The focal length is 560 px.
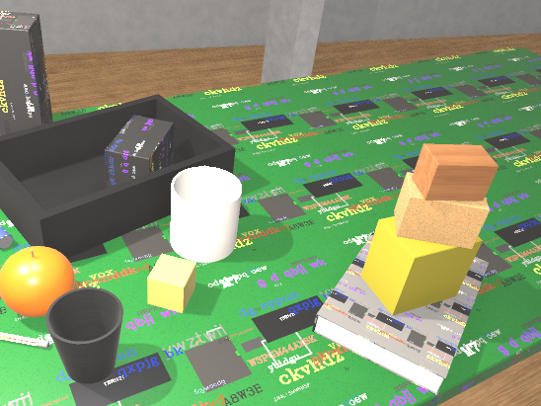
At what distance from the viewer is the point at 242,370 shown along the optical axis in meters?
0.600

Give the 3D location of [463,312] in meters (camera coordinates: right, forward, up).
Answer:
(0.232, 0.672, -0.132)

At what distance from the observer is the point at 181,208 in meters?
0.687

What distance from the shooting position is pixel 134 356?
59.7 centimetres

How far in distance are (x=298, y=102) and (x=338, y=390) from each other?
0.677m

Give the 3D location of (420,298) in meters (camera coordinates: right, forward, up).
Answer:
(0.176, 0.656, -0.113)

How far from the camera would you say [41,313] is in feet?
1.957

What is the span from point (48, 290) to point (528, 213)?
0.739 m

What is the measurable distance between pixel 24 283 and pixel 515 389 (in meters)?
1.392

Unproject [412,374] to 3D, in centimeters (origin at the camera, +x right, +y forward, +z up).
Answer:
(15.6, 61.4, -19.0)

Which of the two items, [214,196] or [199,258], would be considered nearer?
[199,258]

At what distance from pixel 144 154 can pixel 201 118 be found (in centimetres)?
28.6

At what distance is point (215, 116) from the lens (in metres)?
1.048

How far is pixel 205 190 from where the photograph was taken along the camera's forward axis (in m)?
0.764

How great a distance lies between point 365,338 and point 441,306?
0.118 m

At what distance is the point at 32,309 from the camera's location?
1.925 ft

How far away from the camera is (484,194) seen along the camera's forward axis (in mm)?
592

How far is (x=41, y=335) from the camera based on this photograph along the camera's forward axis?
603 mm

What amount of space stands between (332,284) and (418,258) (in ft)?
0.506
